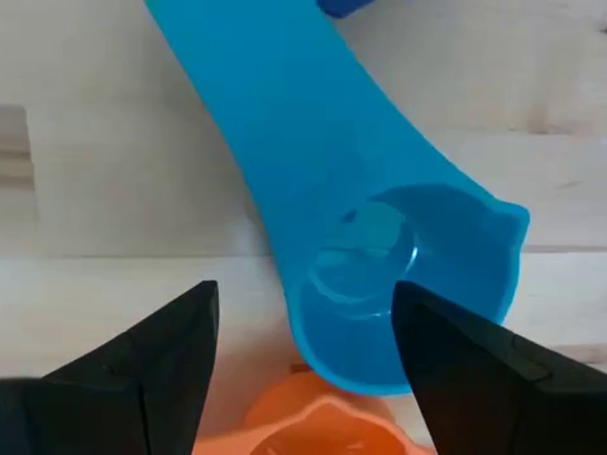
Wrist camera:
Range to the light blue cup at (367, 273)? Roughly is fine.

0.15 meters

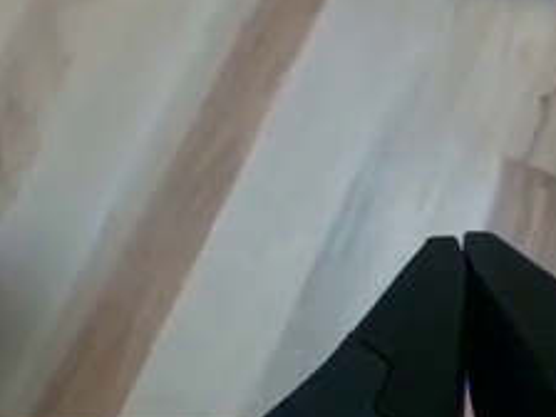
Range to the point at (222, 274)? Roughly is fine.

0.31 meters

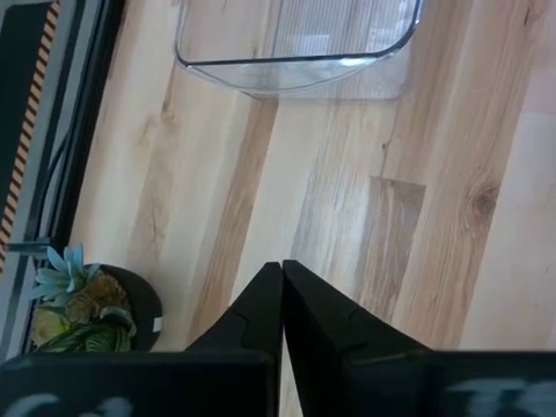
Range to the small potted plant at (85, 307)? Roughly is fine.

0.27 meters

